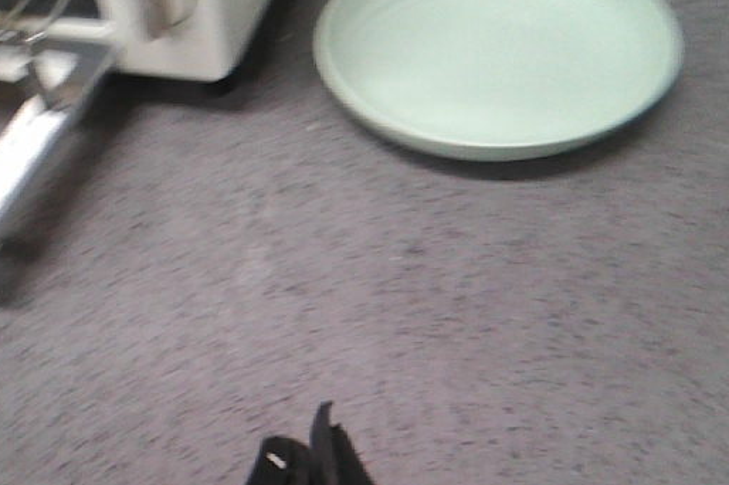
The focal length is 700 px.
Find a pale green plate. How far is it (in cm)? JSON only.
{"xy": [470, 65], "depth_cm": 42.2}
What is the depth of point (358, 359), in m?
0.309
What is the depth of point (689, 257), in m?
0.330
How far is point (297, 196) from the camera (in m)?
0.373
